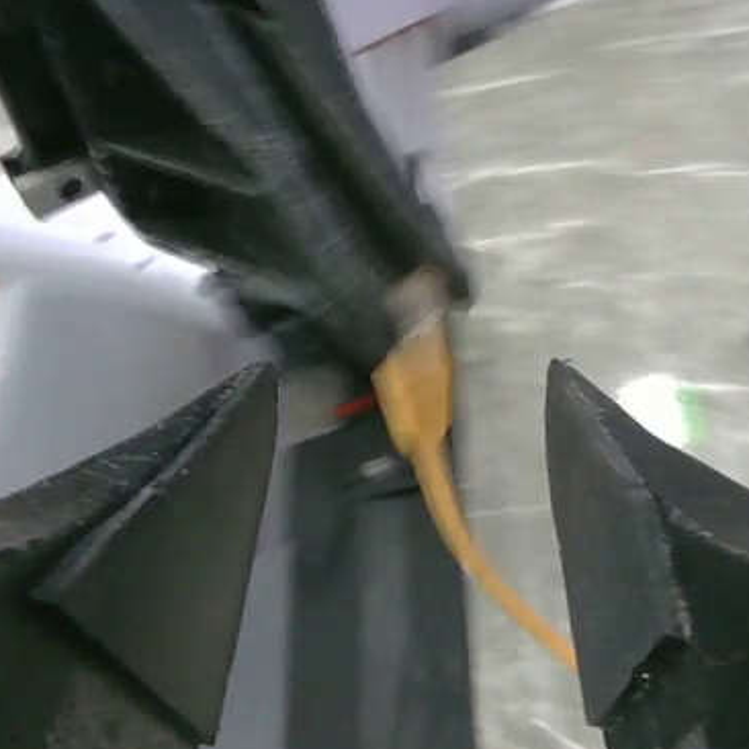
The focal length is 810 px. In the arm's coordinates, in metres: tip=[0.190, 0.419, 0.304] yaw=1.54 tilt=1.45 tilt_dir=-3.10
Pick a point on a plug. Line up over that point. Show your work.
Plug: at (416, 375)
Going straight down, the gripper lands at: (744, 617)
Error right in the picture ≈ -0.007 m
Error up in the picture ≈ 0.009 m
Picture right, in the arm's axes = (cos(yaw), sin(yaw)) = (cos(1.54), sin(1.54)) = (0.031, 1.000)
Picture up, in the arm's axes = (-sin(yaw), cos(yaw)) = (-1.000, 0.031)
Move = error right · picture right + error up · picture up = -0.007 · (0.031, 1.000) + 0.009 · (-1.000, 0.031) = (-0.009, -0.007) m
Target = tip + move = (0.190, 0.419) + (-0.009, -0.007) = (0.181, 0.412) m
Length of the move = √((-0.009)² + (-0.007)²) = 0.011 m
Lined up already (within 0.02 m)? 0.011 < 0.02, so yes
